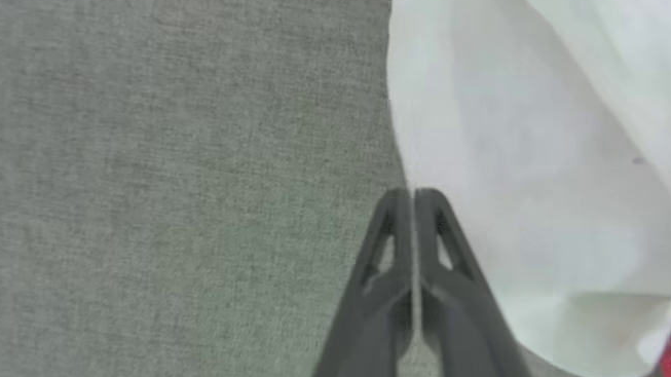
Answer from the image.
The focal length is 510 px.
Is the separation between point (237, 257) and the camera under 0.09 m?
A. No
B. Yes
A
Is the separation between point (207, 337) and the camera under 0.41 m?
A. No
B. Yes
B
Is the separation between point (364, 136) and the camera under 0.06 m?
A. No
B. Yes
A
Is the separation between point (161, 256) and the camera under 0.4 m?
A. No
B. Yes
B
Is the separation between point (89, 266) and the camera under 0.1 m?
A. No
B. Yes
A
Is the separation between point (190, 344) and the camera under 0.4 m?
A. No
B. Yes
B
